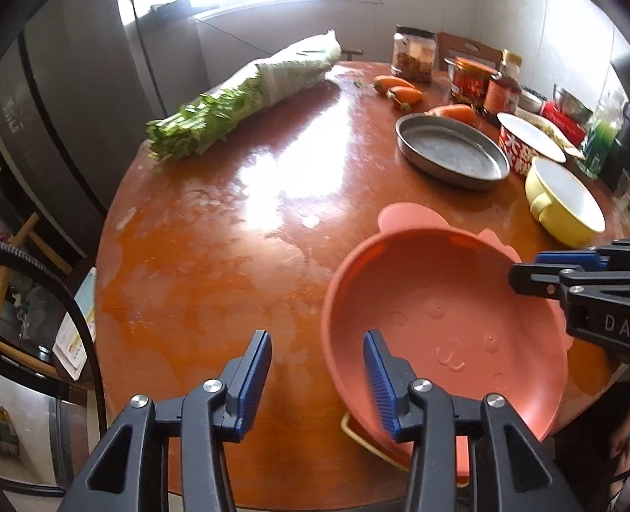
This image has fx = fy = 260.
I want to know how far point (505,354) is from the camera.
4.6in

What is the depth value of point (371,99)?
14.2in

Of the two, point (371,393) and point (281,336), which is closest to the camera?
point (371,393)

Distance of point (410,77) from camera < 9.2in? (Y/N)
N

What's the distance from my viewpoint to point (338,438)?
4.4in

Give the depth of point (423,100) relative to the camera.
14.6in

